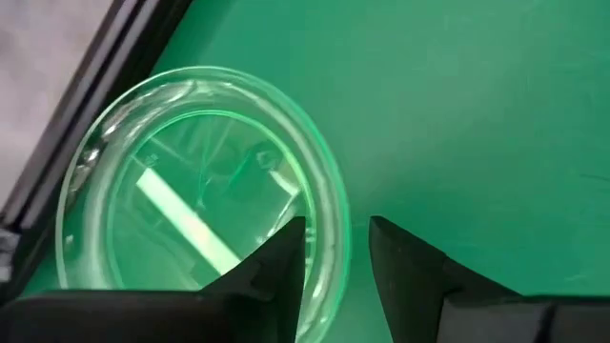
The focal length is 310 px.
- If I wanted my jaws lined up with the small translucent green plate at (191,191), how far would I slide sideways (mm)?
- 69 mm to the left
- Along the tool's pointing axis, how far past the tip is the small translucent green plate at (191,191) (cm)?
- 5 cm
